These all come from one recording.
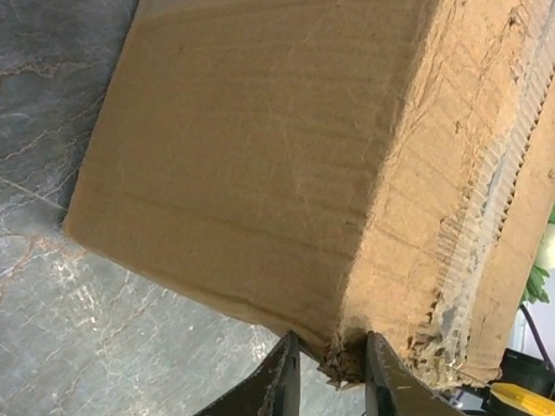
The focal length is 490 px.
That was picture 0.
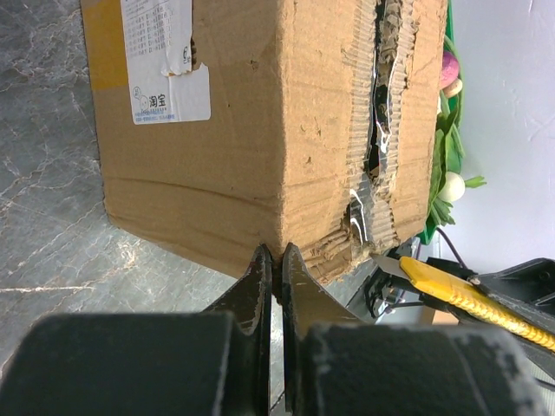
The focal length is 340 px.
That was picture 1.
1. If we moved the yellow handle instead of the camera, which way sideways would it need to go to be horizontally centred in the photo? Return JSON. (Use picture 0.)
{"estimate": "left"}
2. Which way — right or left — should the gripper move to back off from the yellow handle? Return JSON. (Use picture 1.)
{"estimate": "left"}
